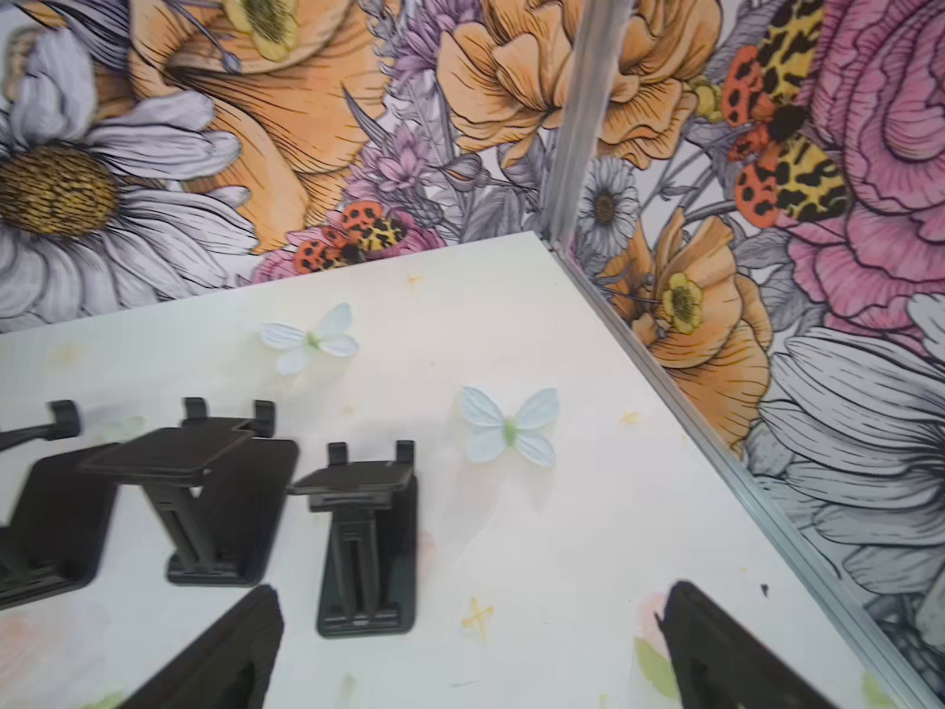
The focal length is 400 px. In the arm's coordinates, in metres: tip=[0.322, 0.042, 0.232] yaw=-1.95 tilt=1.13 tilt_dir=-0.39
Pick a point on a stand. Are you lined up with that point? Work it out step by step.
Stand: pixel (370, 493)
Where the gripper would land if lowered vertically: (462, 667)
Gap right in the image: about -0.058 m
Gap up in the image: about 0.074 m
Image right, in the arm's axes = (cos(yaw), sin(yaw)) = (cos(-1.95), sin(-1.95)) = (-0.370, -0.929)
Image up, in the arm's axes = (-sin(yaw), cos(yaw)) = (0.929, -0.370)
Move = gap right * image right + gap up * image up = -0.058 * (-0.370, -0.929) + 0.074 * (0.929, -0.370) = (0.090, 0.027) m
Target = tip + move = (0.322, 0.042) + (0.090, 0.027) = (0.412, 0.069) m
Length of the move = sqrt(0.090^2 + 0.027^2) = 0.094 m
Lined up (within 0.02 m)? 0.094 >= 0.02, so no
